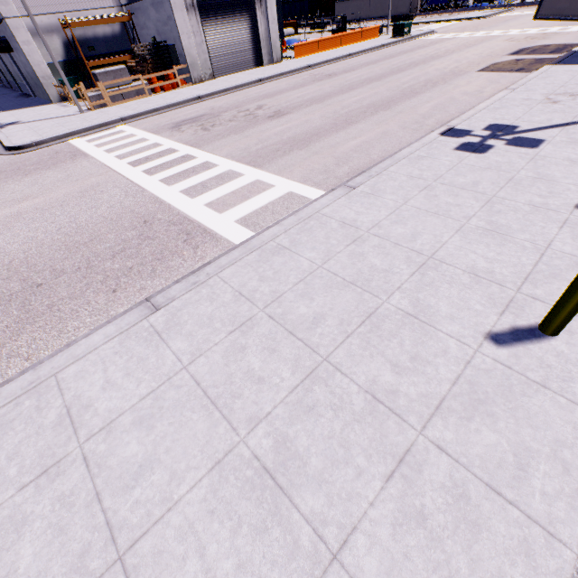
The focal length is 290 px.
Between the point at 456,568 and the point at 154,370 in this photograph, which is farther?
the point at 154,370

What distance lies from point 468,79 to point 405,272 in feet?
52.3

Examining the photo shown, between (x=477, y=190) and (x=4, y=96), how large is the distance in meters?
46.6

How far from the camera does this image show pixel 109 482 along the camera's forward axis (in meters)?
2.86

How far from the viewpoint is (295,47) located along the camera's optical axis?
25.7 m

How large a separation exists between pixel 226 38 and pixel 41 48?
13292 mm

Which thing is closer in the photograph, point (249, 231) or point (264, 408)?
point (264, 408)

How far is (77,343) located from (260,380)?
2.85 m

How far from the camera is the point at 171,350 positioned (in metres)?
3.96

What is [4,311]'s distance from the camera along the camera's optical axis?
5387 millimetres

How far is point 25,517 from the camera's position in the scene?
108 inches

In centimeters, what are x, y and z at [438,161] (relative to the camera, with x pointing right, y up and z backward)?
(380, 325, -735)

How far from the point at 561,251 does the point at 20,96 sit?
44332 mm

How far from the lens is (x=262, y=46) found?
23.8 metres

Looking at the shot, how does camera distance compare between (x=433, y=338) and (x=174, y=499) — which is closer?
(x=174, y=499)

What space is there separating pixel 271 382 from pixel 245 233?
151 inches

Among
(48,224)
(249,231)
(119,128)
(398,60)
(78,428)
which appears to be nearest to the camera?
(78,428)

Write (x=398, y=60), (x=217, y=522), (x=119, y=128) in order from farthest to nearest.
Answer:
1. (x=398, y=60)
2. (x=119, y=128)
3. (x=217, y=522)

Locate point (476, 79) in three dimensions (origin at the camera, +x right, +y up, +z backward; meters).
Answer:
(9.26, 10.38, -14.28)

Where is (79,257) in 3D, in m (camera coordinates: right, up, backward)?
(-4.68, 0.69, -6.44)

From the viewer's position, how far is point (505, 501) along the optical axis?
243 centimetres

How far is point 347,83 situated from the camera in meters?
17.0

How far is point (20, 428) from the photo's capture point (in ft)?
11.1
